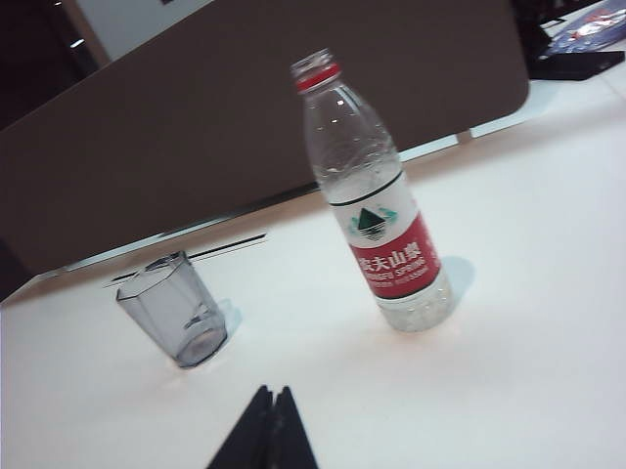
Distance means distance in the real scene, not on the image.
Operator: Measure how far pixel (467, 275) and pixel (22, 19) are from each other.
Robot: 400.0 centimeters.
Operator: Measure how far pixel (48, 413) and the bottle near (377, 199) are from each other.
Robot: 48.5 centimeters.
Operator: Measure how far pixel (407, 187) and pixel (30, 242) are from each other.
Robot: 107.9 centimeters.
Operator: Measure how far pixel (148, 243) and pixel (360, 105) are from each other.
Robot: 83.7 centimeters.
Operator: I want to know how far the bottle near (377, 199) is from the camera.
Robot: 31.3 centimeters.
Operator: How far off is pixel (22, 19) from whoever took this picture?
Robot: 324.4 centimeters.
Operator: From this vantage point, how far off is pixel (407, 187)?
Robot: 32.9 centimeters.
